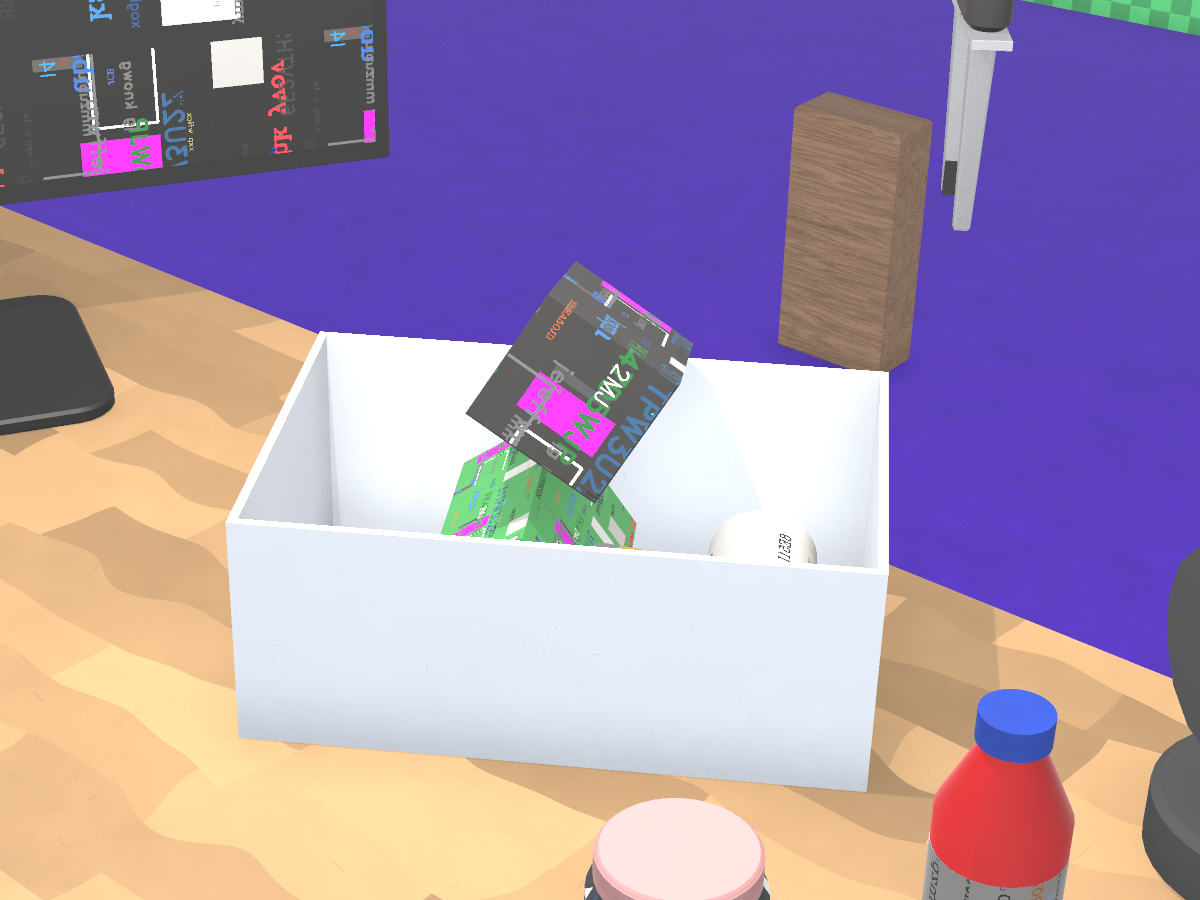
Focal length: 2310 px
> How much is the width of the box located at (583,382)? Use centimetres. Round it.
7 cm
> In terms of distance to the camera, which is greater: the bottle located at (1002,809) or the box located at (583,382)?
the box
